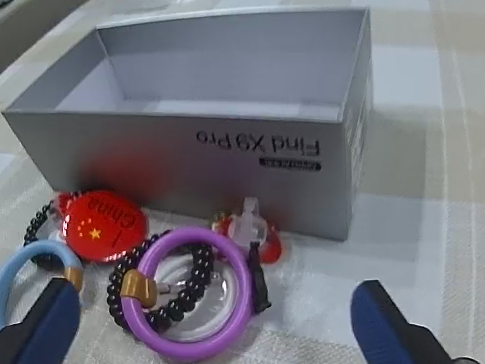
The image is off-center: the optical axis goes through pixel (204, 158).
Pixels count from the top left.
Relative to the camera, where is the red badge? Axes are x right, y up, z forward; units are cm.
Answer: (-5.6, -2.6, 19.1)
